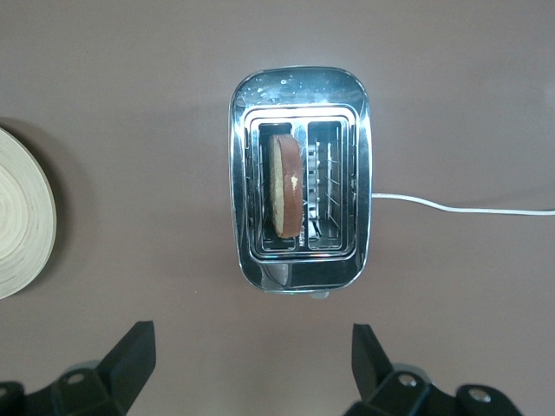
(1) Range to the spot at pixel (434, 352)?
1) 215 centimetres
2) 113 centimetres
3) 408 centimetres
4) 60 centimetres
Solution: 4
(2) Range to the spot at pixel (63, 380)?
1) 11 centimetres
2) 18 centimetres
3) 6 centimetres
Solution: 1
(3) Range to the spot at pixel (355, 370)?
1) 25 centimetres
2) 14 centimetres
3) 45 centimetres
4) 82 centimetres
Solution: 2
